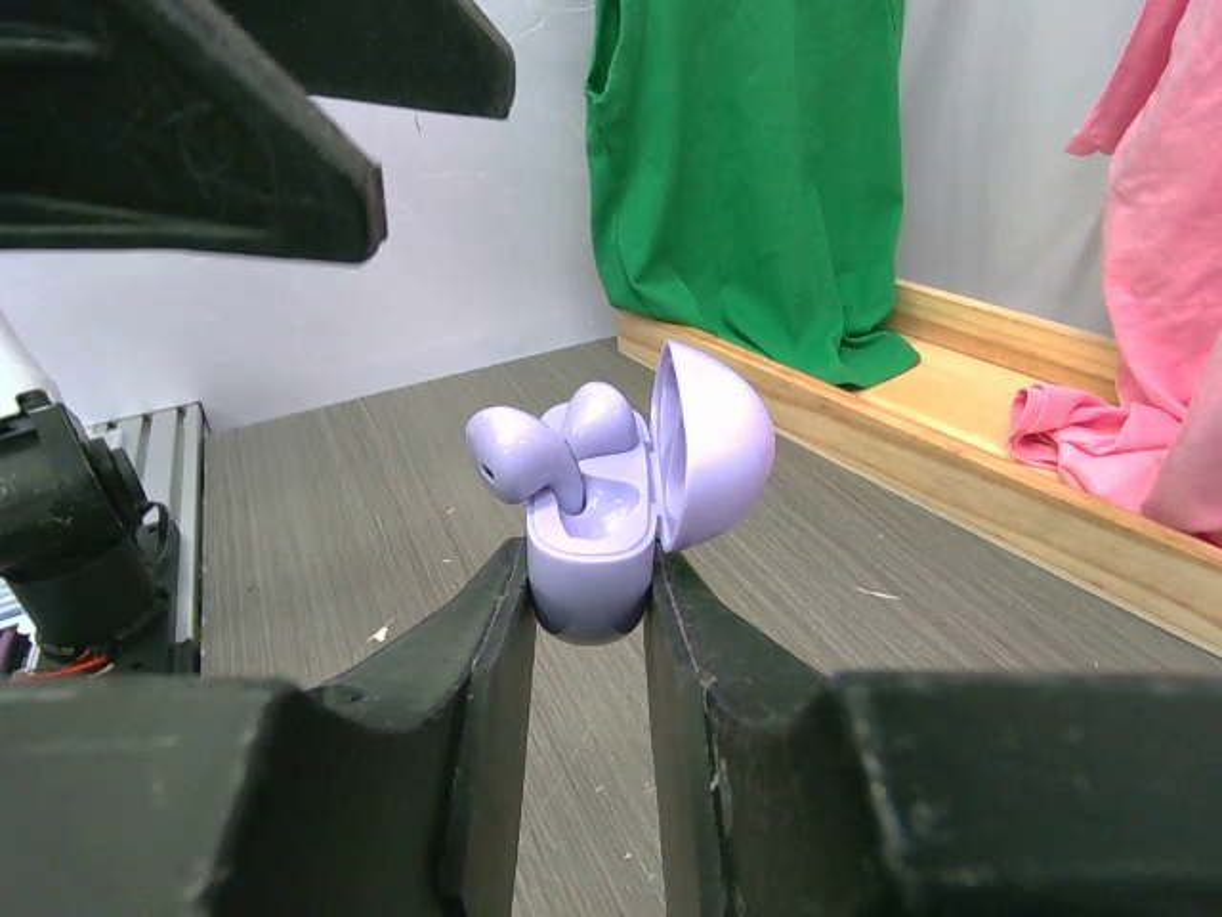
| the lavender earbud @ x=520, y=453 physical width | 0.7 inches. |
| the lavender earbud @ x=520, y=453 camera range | 4.3 inches. |
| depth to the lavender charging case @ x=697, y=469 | 4.2 inches. |
